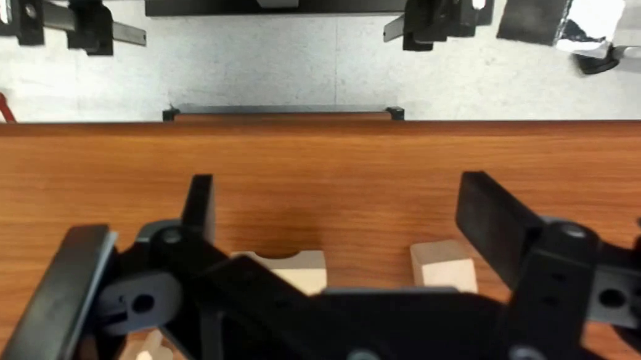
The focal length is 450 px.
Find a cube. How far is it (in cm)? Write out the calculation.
Pixel: (445, 271)
Endpoints: (412, 272), (474, 265)
Size in pixels = √((474 - 412)² + (272 - 265)²) = 62 px
Actual size ≈ 3.5 cm
Depth = focal length × actual size / size in pixels = 450 × 3.5 / 62 = 25.4 cm
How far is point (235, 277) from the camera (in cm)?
9.1
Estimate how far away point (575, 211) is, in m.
0.282
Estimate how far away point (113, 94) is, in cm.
113.8
